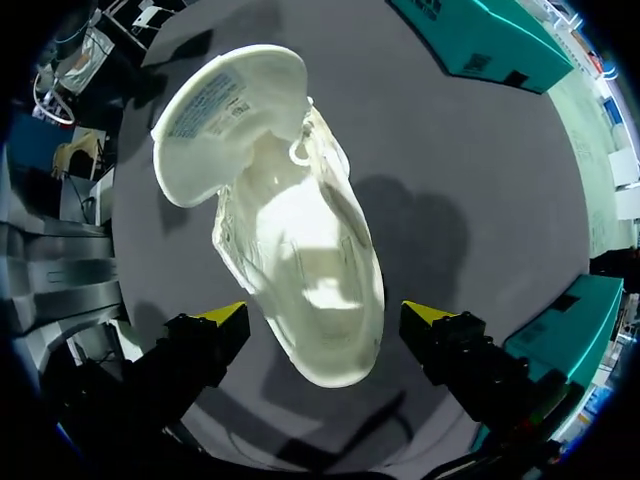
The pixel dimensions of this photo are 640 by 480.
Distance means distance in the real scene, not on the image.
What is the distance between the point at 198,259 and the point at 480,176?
36.5cm

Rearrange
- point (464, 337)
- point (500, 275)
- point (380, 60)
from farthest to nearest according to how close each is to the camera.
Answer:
point (380, 60) → point (500, 275) → point (464, 337)

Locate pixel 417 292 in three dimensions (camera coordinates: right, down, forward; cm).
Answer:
(10.1, 6.8, 20.8)

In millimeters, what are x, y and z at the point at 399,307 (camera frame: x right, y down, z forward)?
(81, 84, 209)

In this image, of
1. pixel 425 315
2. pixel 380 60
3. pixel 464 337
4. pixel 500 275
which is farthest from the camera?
pixel 380 60

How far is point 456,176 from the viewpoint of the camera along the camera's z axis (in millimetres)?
208

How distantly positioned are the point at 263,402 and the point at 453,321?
289 millimetres

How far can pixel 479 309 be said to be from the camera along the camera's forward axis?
0.200m

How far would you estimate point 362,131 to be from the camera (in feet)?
0.716

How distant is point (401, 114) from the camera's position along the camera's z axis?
21.5 centimetres

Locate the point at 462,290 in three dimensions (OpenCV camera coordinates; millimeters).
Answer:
(162, 71, 203)

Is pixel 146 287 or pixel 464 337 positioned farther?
pixel 146 287

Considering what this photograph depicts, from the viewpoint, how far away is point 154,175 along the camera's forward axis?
0.786ft

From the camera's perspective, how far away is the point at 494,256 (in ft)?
0.658

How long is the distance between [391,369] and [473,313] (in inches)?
4.84

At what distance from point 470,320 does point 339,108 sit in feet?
0.793

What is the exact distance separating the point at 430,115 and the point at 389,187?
116 mm

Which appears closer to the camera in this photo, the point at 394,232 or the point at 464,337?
the point at 464,337

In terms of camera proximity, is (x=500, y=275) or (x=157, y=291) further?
(x=157, y=291)

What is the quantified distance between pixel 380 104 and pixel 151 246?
368mm

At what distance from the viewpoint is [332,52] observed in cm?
22.5

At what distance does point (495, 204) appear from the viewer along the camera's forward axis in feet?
0.663

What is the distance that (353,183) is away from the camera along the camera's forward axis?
21.7 centimetres
